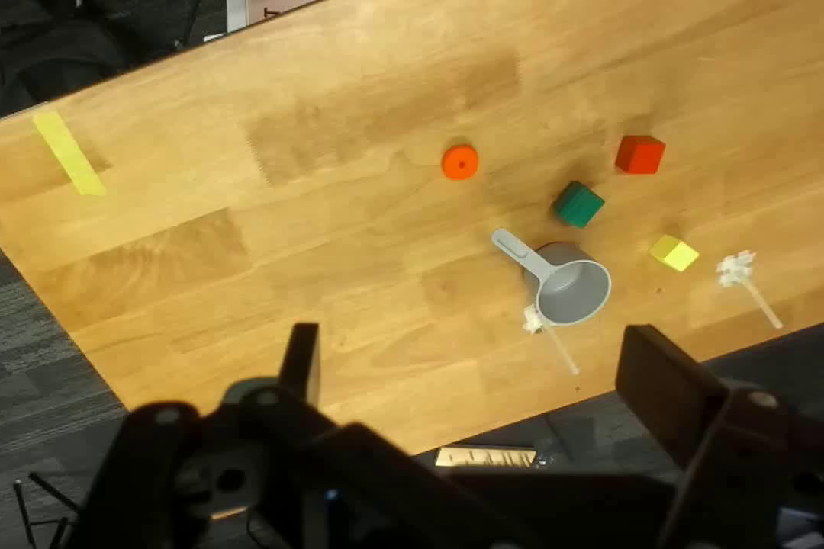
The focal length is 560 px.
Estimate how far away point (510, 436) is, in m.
1.904
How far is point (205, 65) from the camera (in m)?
0.512
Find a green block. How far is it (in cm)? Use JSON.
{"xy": [578, 204], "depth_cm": 58.9}
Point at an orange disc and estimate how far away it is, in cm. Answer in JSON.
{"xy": [460, 162], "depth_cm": 57.6}
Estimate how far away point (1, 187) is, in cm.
54.8
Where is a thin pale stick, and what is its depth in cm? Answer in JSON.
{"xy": [561, 351], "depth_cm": 69.9}
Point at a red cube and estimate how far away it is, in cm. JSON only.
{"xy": [640, 154], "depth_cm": 57.6}
